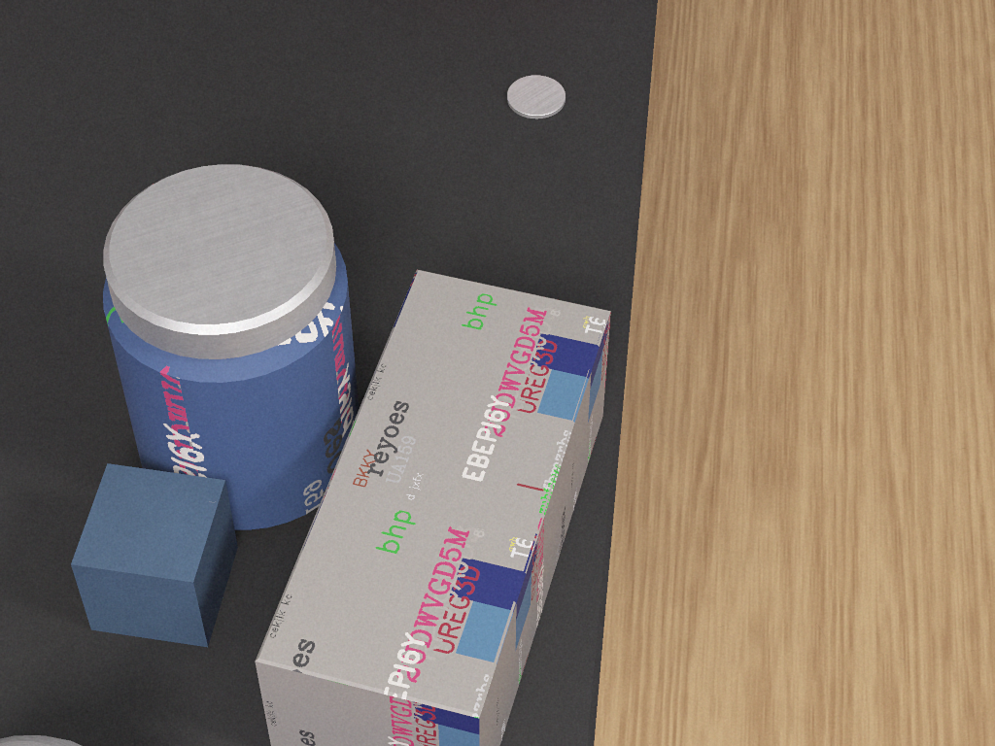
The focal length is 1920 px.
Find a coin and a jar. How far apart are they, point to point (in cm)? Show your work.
Coin: pixel (535, 96), depth ≈ 74.2 cm
Jar: pixel (233, 336), depth ≈ 54.2 cm
Gap across the image ≈ 13.1 cm
Depth gap = 74.2 - 54.2 = 20.0 cm
Total distance = √(gap across the image² + depth gap²) = √(13.1² + 20.0²) = 23.9 cm
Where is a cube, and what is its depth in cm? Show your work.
Pixel: (155, 555)
Opposite edges: (142, 636), (166, 472)
Span in pixels = √((166 - 142)² + (636 - 472)²) = 166 px
Actual span ≈ 5.2 cm
Distance = focal length · actual span / span in pixels = 1920 · 5.2 / 166 = 60.1 cm
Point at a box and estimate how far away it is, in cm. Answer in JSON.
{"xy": [439, 524], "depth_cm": 55.3}
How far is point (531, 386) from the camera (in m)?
0.585
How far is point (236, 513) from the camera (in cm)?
60.5
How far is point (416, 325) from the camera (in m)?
0.599
